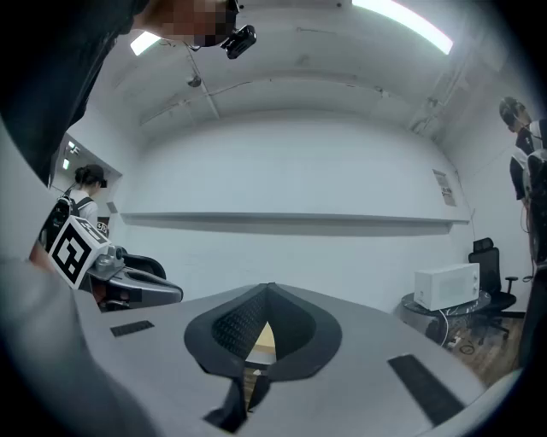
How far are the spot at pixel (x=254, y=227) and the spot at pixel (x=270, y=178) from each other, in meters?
0.470 m
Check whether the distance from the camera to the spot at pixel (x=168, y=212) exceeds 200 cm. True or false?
false
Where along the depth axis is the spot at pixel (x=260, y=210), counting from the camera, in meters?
1.060 m
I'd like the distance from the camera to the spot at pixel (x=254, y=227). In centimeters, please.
118.5 cm
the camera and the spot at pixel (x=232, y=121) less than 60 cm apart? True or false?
false
